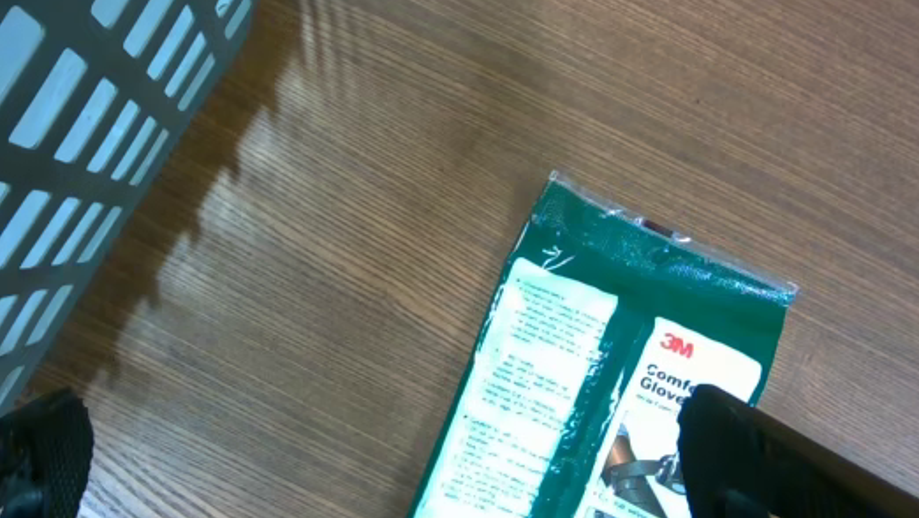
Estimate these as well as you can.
To face the grey lattice basket at 37,20 head-on, the hand should translate 7 cm left and 6 cm up.
To line up with the packet at 631,319, the gripper must shift right.
Along where the gripper points, the separation between its tips and the packet at 631,319 is 15 cm.
The approach depth from the fingertips to the grey lattice basket at 37,20 is about 6 cm.
